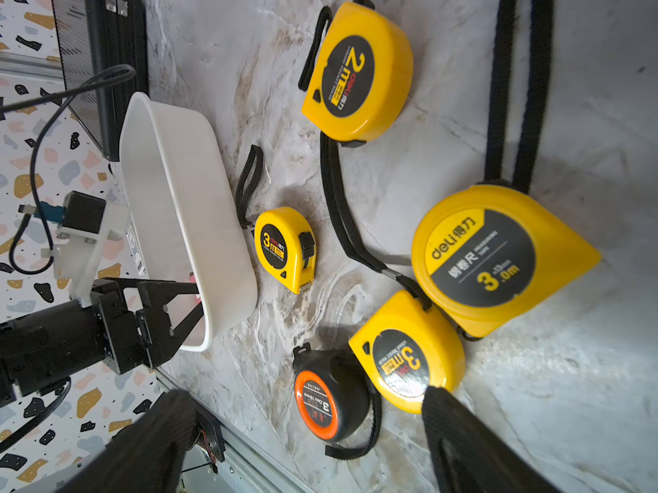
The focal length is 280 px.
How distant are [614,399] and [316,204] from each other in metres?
0.177

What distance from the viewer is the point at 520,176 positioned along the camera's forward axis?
0.126m

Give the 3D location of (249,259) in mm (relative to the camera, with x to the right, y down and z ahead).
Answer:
(-83, 12, 280)

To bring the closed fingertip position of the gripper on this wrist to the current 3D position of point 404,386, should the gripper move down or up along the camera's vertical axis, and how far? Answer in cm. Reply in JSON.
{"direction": "down", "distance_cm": 2.2}

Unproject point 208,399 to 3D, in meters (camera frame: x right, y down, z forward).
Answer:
(-0.212, 0.249, 0.470)

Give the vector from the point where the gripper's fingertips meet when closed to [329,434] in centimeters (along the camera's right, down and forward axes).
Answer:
(0.6, 7.0, 9.6)

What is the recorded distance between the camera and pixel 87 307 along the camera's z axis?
221 mm

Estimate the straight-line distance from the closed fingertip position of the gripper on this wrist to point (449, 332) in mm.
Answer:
87

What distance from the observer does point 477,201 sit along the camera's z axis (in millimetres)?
117

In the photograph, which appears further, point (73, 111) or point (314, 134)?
point (73, 111)

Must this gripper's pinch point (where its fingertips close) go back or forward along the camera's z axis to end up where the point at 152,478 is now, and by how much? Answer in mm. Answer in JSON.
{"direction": "back", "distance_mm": 20}

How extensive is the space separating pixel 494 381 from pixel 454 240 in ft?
0.264

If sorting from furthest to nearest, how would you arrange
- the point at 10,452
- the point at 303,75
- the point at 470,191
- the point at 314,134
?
the point at 10,452, the point at 314,134, the point at 303,75, the point at 470,191

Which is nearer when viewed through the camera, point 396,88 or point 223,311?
point 396,88

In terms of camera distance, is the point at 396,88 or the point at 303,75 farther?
the point at 303,75

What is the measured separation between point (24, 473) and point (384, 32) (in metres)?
0.964

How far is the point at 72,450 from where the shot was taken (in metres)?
0.602

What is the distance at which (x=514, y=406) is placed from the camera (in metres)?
0.148

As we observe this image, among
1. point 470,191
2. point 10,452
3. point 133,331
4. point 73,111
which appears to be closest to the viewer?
point 470,191

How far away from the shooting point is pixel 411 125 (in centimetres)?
15.3

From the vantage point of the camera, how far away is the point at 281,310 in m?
0.271

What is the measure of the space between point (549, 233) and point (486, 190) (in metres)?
0.025

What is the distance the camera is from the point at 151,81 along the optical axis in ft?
1.230

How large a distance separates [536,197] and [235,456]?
501 millimetres

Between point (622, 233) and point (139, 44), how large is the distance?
19.79 inches

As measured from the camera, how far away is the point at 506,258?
0.115 meters

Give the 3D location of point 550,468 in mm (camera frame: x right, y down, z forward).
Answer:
(106, 100, 143)
